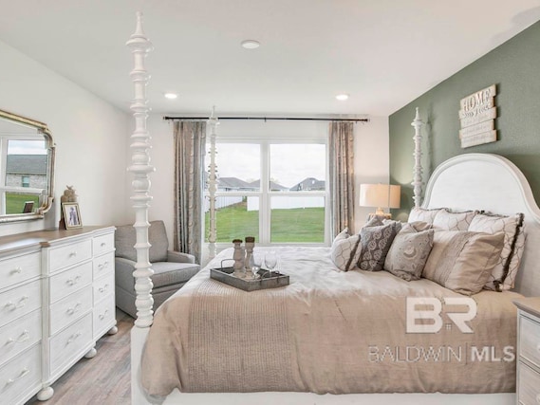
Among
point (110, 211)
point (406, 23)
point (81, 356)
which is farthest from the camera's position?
point (110, 211)

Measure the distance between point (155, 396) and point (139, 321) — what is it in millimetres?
383

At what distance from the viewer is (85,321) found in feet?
9.35

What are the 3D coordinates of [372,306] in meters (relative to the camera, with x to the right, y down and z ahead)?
(0.54, 0.55, 1.89)

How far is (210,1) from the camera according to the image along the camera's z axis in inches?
79.2

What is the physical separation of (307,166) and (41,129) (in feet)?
10.7

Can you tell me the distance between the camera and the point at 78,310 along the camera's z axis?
107 inches

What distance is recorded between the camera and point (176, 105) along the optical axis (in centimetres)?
438

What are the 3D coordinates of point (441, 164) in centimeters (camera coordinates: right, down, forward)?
(159, -35, 330)

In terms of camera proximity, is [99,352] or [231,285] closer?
[231,285]

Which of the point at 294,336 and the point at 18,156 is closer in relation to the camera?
the point at 294,336

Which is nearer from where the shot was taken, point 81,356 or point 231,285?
point 231,285

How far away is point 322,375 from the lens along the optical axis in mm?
1788

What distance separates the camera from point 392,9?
2.11m

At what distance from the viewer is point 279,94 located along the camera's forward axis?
152 inches

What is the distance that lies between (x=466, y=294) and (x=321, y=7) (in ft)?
6.02

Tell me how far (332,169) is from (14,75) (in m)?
3.58

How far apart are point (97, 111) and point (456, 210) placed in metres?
3.81

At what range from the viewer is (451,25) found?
90.6 inches

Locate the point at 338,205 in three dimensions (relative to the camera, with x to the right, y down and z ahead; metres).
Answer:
(0.92, 0.04, 4.81)

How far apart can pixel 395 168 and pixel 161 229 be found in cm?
315

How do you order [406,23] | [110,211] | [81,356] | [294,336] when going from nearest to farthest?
[294,336] → [406,23] → [81,356] → [110,211]

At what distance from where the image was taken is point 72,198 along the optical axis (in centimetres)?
332
